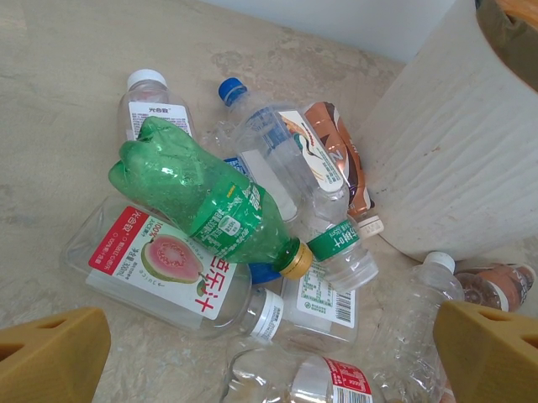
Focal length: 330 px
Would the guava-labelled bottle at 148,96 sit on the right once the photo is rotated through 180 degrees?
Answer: yes
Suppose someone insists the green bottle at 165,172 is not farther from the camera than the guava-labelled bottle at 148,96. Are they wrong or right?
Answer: right
